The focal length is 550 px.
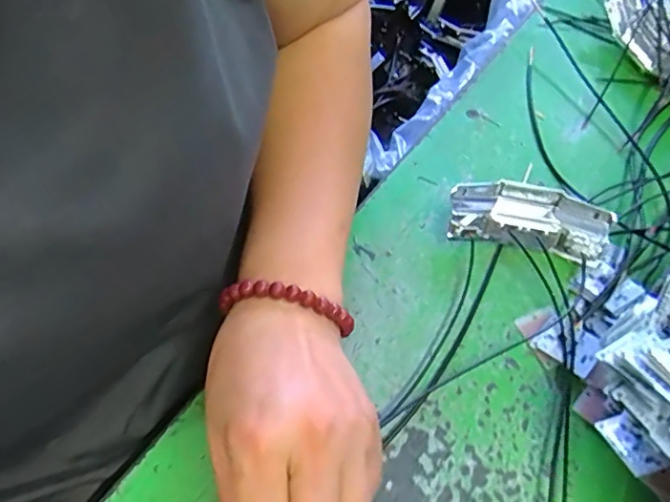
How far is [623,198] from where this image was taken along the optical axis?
1.192 feet

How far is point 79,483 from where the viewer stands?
0.964ft

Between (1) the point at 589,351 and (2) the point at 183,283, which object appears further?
(1) the point at 589,351

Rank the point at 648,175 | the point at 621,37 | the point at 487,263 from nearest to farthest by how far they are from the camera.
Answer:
the point at 487,263 → the point at 648,175 → the point at 621,37

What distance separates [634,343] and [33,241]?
0.251 metres

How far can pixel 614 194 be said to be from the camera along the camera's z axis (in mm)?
370

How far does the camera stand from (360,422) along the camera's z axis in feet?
0.746

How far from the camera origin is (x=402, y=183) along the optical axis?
14.60 inches

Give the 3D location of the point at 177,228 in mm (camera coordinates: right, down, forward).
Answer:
(-68, -10, 238)

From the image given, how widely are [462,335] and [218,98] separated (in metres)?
0.183

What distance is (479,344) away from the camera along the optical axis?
11.98 inches

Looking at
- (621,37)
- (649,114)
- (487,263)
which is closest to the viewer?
(487,263)

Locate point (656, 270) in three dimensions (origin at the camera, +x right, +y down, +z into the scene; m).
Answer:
(0.185, 0.011, 0.315)

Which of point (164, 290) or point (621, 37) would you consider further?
point (621, 37)

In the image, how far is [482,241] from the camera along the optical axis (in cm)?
33.4

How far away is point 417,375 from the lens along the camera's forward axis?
0.295m

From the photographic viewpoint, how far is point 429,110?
45.0 cm

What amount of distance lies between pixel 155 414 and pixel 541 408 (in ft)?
0.691

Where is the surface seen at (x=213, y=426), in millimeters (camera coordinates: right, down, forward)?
(-53, 76, 238)

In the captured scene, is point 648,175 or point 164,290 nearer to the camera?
point 164,290

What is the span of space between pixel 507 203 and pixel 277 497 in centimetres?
22.2

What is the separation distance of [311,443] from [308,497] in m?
0.019
